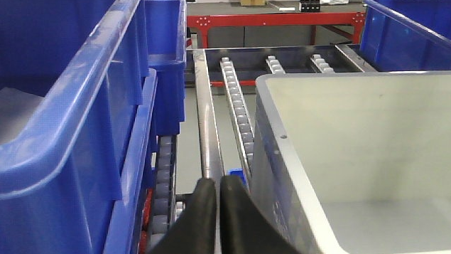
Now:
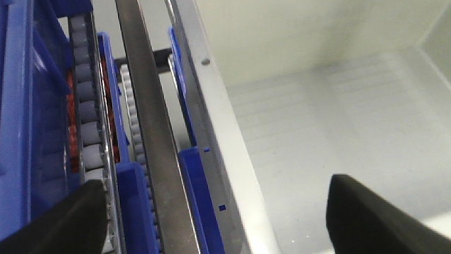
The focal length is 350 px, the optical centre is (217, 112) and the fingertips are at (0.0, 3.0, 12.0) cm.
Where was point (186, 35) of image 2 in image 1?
[269, 122]
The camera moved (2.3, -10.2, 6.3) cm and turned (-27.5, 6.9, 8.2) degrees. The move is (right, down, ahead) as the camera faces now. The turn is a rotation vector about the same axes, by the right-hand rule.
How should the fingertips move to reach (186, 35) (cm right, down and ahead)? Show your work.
Same point in image 1: (269, 122)
Lens distortion: small
Without the rotation = (269, 122) rotated by (27.5, -6.9, -8.2) degrees = (217, -62)
Disparity in y = -62 - 35 = -97 px
Pixels from centre = -62 - 112 = -174 px
Depth = (focal length · move down - pixels from centre · move ahead) / disparity = (350 · (-10.2) - (-174) · 6.3) / (-97) = (-3570 - (-1096.2)) / (-97) = -2473.8 / (-97) = 25.5 cm
Right of the camera = (x - centre x) · depth / focal length = (186 - 217) · 25.5 / 350 = -2.3 cm
Down from the camera = (y - centre y) · depth / focal length = (35 - 112) · 25.5 / 350 = -5.6 cm
Offset = (right, down, depth) - fingertips = (-2.3, -5.6, 25.5) - (0.0, 3.0, 12.0) = (-2.3, -8.6, 13.5) cm
Would the fingertips close on that exact spot? no
